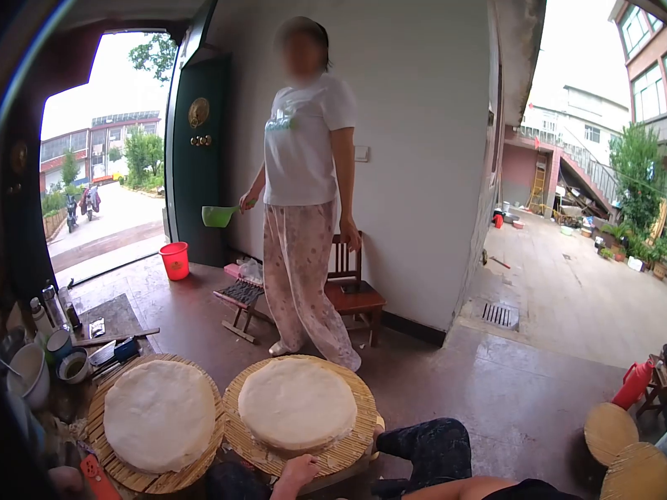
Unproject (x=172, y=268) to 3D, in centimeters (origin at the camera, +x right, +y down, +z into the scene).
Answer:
(-154.5, 16.8, 208.3)

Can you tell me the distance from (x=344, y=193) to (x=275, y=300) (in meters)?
0.615

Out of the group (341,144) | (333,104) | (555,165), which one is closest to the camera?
(333,104)

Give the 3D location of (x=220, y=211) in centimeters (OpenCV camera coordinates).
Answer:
(-53.0, -17.9, 110.7)

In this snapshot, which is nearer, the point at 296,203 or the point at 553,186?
the point at 296,203

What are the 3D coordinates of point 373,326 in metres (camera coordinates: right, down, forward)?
(0.217, 0.433, 1.397)

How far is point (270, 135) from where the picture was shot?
2.855ft

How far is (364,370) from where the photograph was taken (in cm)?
126.0

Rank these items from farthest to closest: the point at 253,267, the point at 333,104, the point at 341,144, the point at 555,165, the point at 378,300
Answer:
1. the point at 555,165
2. the point at 253,267
3. the point at 378,300
4. the point at 341,144
5. the point at 333,104

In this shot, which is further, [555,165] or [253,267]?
[555,165]

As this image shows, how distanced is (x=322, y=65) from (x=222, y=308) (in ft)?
5.536

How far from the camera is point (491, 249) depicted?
3019 mm

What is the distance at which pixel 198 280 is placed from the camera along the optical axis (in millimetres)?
2234

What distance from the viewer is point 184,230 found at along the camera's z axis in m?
2.446

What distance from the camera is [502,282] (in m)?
2.186

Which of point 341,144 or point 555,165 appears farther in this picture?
point 555,165

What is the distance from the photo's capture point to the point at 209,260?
2412 mm

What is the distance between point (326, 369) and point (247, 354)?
2.543ft

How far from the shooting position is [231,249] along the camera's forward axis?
231.8cm

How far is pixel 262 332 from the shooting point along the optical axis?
1497 millimetres

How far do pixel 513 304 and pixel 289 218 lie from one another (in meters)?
2.074

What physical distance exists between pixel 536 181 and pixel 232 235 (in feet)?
21.992

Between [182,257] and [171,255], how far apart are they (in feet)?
0.388
